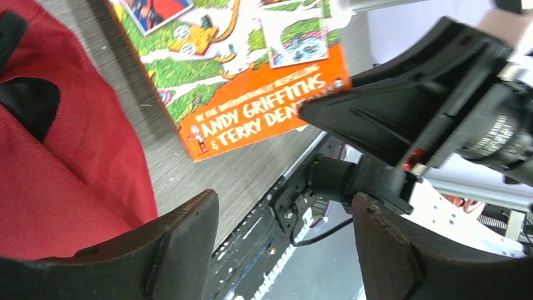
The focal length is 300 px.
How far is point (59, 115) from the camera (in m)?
0.15
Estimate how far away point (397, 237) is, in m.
0.09
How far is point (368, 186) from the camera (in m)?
0.38
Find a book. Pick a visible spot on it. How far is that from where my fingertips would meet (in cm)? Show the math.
Where the fingertips would meet: pixel (283, 195), depth ≈ 14.9 cm
Book: pixel (236, 48), depth ≈ 19.9 cm
Ahead = object depth − fingertip depth = 19.9 − 14.9 = 5.0 cm
Right of the fingertips ≈ -3.2 cm
Down from the fingertips ≈ -9.1 cm
Total distance = √(ahead² + right² + down²) = √(5.0² + (-3.2)² + (-9.1)²) = 10.9 cm
